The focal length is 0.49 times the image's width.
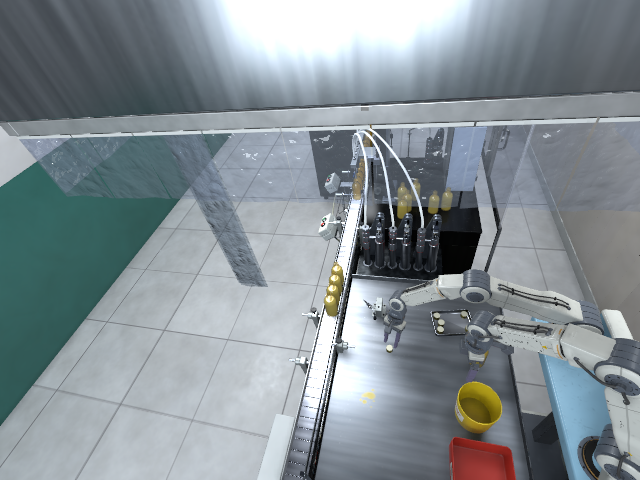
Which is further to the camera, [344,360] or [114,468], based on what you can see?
[114,468]

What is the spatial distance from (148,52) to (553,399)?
4.641 feet

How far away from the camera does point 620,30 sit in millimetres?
497

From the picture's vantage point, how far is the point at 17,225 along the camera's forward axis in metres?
2.42

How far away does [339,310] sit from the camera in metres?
1.58

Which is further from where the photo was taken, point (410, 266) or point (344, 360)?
point (410, 266)

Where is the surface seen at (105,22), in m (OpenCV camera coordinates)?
(-0.428, -0.434, 0.655)

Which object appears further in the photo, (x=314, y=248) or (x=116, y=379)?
(x=314, y=248)

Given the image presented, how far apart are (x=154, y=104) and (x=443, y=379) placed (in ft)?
4.47

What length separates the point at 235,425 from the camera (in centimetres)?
216.2

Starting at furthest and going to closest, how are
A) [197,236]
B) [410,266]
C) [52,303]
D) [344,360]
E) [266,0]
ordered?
[197,236] → [52,303] → [410,266] → [344,360] → [266,0]

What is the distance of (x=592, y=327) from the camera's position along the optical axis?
978 millimetres

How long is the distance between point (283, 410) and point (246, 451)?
315 millimetres

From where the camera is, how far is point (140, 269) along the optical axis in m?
3.34

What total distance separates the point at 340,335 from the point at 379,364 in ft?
0.72

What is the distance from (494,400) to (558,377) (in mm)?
230

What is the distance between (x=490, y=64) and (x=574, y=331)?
57.4 centimetres

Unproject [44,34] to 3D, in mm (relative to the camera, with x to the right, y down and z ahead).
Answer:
(-588, -439, 702)

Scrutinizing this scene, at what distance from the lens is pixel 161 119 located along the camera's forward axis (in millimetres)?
793

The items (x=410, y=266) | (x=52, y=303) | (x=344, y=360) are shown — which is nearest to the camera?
(x=344, y=360)

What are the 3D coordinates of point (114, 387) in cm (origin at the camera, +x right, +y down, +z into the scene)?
(-154.6, 110.9, 247.2)

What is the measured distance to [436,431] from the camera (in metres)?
1.20

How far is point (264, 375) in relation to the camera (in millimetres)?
2372
